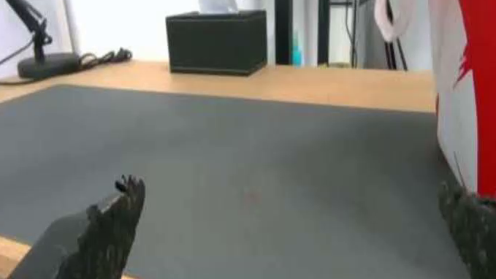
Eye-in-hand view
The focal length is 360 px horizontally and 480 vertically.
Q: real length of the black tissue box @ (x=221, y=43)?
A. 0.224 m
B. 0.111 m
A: A
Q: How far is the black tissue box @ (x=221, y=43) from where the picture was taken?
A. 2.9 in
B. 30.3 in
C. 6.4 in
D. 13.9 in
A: B
